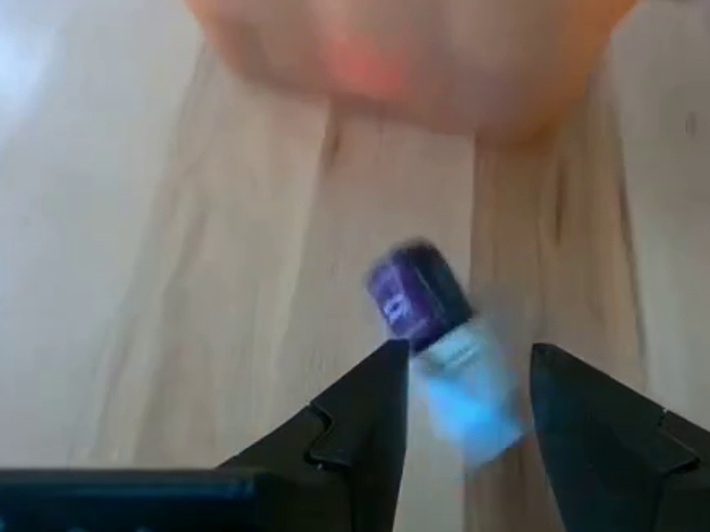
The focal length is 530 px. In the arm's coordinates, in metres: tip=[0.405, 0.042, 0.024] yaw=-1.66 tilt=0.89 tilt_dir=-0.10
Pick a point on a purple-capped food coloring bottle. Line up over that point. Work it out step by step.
Purple-capped food coloring bottle: pixel (437, 338)
Where the gripper would land: (478, 377)
Gap right in the picture ≈ -0.009 m
Gap up in the picture ≈ 0.007 m
Picture right, in the arm's axes = (cos(yaw), sin(yaw)) = (cos(-1.66), sin(-1.66)) = (-0.089, -0.996)
Picture up, in the arm's axes = (-sin(yaw), cos(yaw)) = (0.996, -0.089)
Move = gap right * picture right + gap up * picture up = -0.009 * (-0.089, -0.996) + 0.007 * (0.996, -0.089) = (0.008, 0.008) m
Goal = tip + move = (0.405, 0.042) + (0.008, 0.008) = (0.413, 0.050) m
Length of the move = sqrt(0.008^2 + 0.008^2) = 0.011 m
Lined up before moving (within 0.02 m)? 0.011 < 0.02, so yes
